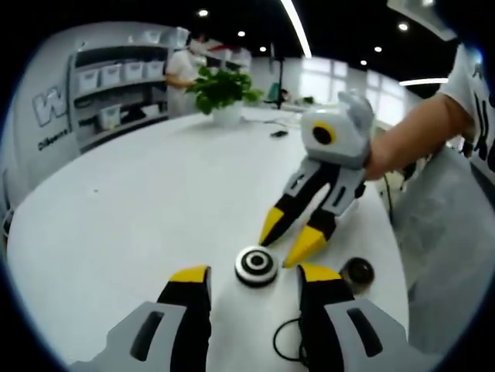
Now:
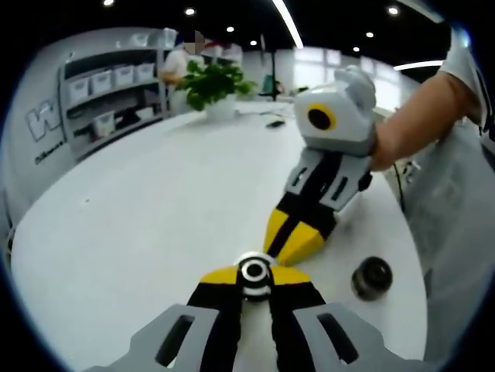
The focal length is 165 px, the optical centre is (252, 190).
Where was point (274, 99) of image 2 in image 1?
[278, 107]
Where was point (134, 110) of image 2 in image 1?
[140, 106]
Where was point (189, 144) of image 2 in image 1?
[197, 146]
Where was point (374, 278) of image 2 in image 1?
[359, 275]
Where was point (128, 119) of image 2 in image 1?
[133, 114]
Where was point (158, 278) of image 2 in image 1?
[168, 263]
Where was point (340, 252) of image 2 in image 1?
[329, 251]
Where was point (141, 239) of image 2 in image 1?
[152, 229]
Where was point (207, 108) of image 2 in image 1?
[214, 112]
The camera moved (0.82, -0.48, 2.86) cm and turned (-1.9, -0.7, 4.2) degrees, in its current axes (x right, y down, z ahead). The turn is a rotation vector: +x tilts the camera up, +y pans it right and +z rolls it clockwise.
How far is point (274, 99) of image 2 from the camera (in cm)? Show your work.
Same point in image 1: (278, 107)
Lens distortion: too large to triangulate
Estimated depth ~ 180.3 cm
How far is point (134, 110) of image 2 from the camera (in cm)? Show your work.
Same point in image 1: (140, 106)
Lens distortion: too large to triangulate
Estimated depth ~ 167.0 cm
